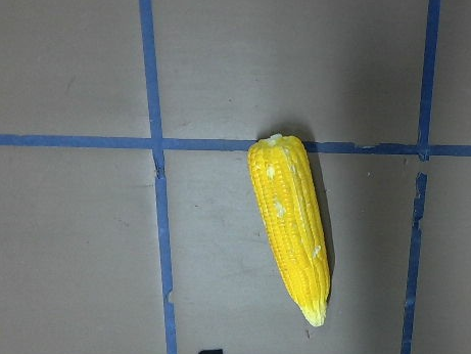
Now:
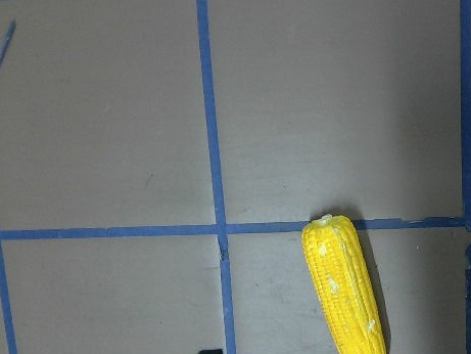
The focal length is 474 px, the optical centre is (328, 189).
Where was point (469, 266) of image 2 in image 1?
[418, 195]
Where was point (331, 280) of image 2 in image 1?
[278, 204]
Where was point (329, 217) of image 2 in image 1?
[279, 137]
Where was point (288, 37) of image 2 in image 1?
out of view
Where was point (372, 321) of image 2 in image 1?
[318, 247]
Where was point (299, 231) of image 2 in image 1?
[245, 151]
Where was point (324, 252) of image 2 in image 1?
[272, 174]
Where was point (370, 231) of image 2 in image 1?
[321, 154]
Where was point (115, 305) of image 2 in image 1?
[34, 222]
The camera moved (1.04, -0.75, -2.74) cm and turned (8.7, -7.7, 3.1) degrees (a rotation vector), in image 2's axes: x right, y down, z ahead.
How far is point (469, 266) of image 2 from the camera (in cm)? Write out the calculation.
In image 1: (418, 195)
Lens distortion: small
With the camera's turn undone = (418, 195) rotated by (-8.7, 7.7, -3.1) degrees = (490, 262)
Shift in x = 490 − 469 = 21 px
Pixels from centre = 490 − 328 = 162 px
Depth = (focal length × move right − pixels from centre × move ahead) / shift = (474 × 1.04 − 162 × (-2.74)) / 21 = (492.96 − (-443.88)) / 21 = 936.84 / 21 = 44.6 cm
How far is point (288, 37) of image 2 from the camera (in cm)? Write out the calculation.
In image 1: out of view, so can't triangulate
Depth ≈ 42.9 cm
